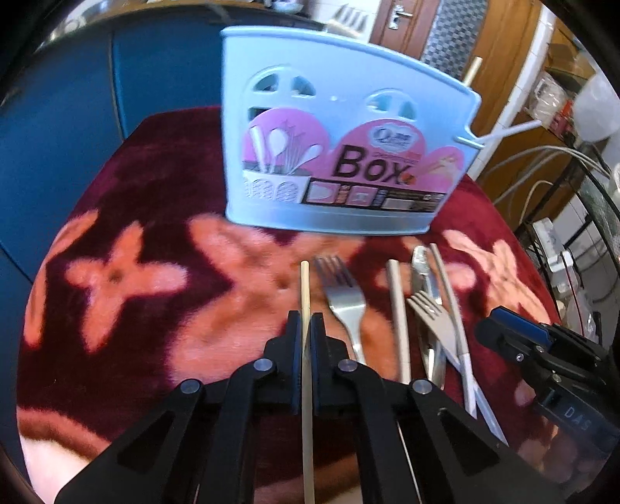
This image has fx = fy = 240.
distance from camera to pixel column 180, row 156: 0.22 m
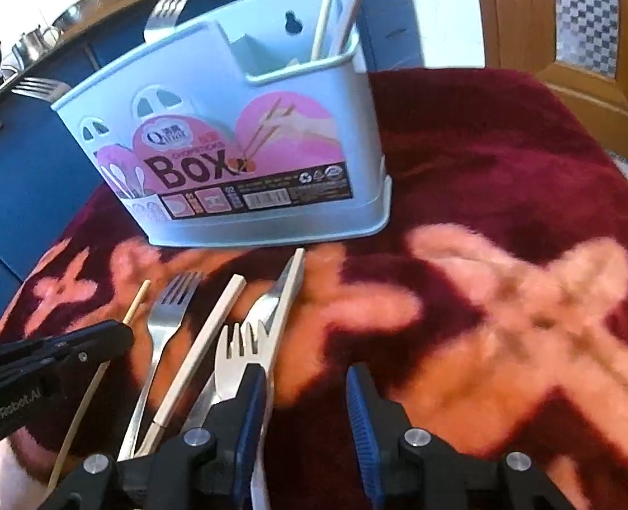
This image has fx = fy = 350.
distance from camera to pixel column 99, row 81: 0.14 m
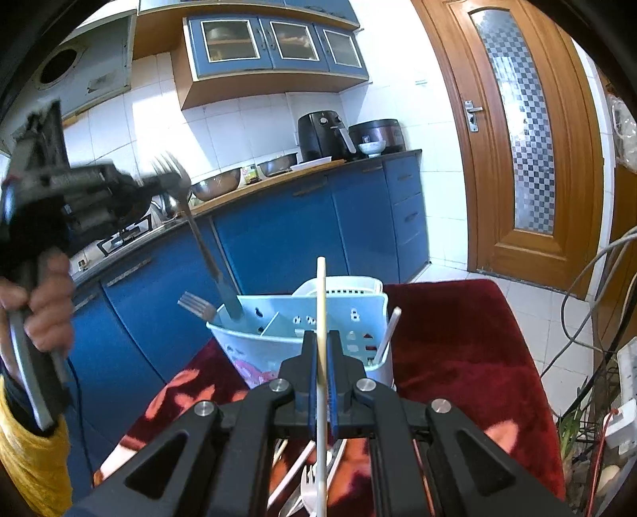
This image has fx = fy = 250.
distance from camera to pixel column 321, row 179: 0.87 m
